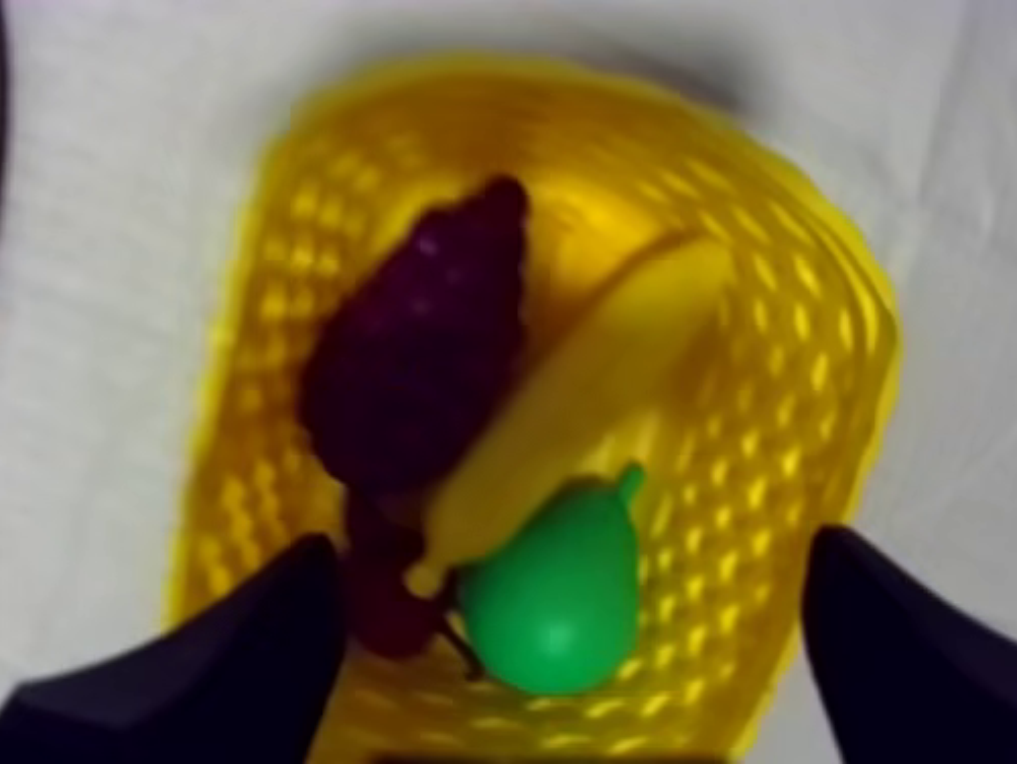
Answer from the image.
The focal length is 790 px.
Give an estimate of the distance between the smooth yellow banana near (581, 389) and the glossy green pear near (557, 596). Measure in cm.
Approximately 6.9 centimeters
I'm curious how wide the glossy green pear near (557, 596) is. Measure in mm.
Approximately 61 millimeters
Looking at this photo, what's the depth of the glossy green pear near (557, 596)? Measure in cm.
Approximately 25.2 centimeters
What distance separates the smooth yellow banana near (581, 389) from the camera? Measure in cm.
Approximately 26.3 centimeters
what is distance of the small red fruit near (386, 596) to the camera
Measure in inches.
Approximately 9.8 inches
